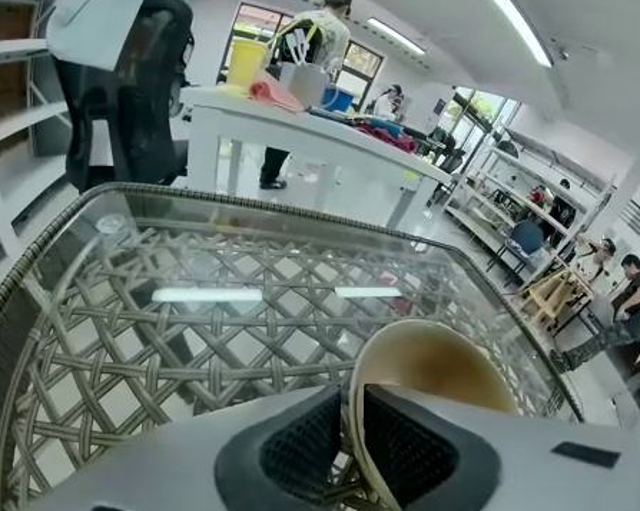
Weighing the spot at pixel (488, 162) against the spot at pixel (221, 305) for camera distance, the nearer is the spot at pixel (221, 305).
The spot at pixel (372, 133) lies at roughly 48.5 cm from the camera.
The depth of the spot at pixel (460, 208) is 340.2 cm.
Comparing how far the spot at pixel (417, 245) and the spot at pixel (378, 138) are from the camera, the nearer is the spot at pixel (417, 245).
